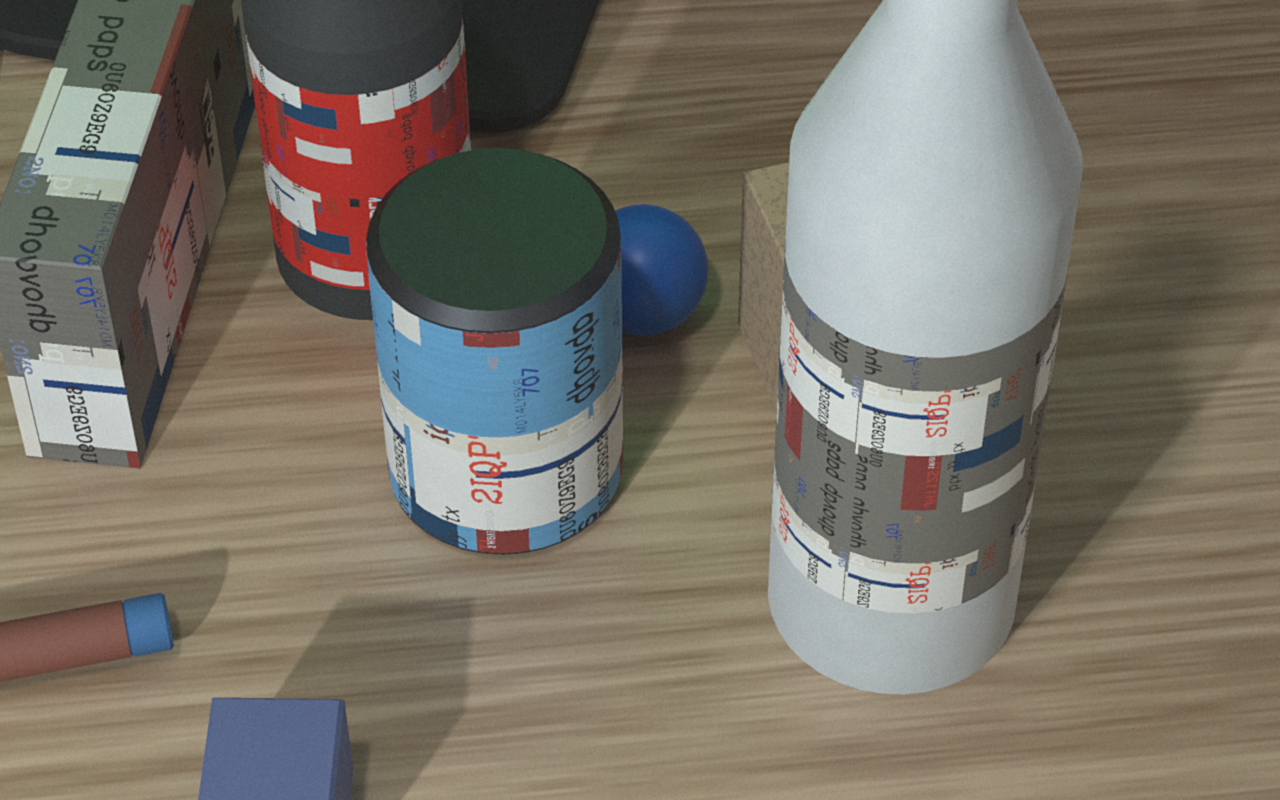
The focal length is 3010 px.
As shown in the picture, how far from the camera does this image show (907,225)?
0.75 m

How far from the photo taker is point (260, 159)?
1.05 m

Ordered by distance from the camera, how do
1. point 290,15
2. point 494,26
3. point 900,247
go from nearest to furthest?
1. point 900,247
2. point 290,15
3. point 494,26

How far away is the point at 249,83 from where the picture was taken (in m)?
1.05

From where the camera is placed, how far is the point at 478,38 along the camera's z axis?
1.07m

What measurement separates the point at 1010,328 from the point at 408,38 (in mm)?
229

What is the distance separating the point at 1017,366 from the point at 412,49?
8.98 inches

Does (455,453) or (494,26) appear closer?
(455,453)

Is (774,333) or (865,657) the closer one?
(865,657)

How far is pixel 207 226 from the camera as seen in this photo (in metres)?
1.01

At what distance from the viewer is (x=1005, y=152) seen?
2.452 ft

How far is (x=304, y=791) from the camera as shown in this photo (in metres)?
0.83

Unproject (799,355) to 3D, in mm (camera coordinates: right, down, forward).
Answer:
(43, -12, 814)

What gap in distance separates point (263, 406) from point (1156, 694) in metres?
0.30

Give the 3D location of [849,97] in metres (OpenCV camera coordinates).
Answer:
(0.053, -0.076, 0.755)

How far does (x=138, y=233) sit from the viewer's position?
92.2 centimetres

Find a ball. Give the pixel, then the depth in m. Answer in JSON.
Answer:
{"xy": [659, 269], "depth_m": 0.961}

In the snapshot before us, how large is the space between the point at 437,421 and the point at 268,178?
0.13 metres
